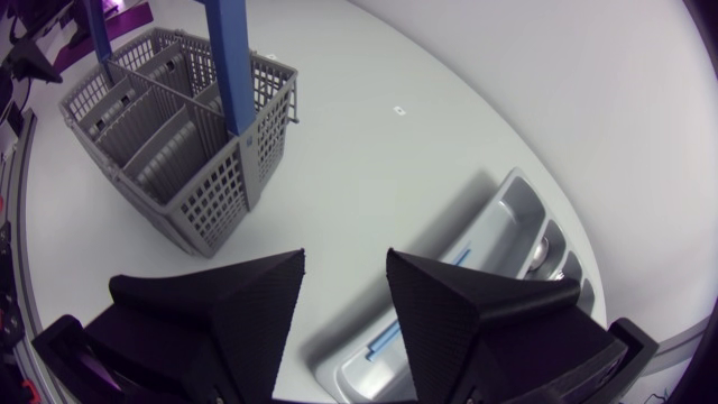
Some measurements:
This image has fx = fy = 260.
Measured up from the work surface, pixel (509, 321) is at 8 inches.
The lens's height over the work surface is 9 inches.
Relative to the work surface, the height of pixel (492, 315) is 8 inches.
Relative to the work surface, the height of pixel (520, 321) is 8 inches.
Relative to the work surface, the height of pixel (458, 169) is 0 inches.
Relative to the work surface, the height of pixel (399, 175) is 0 inches.
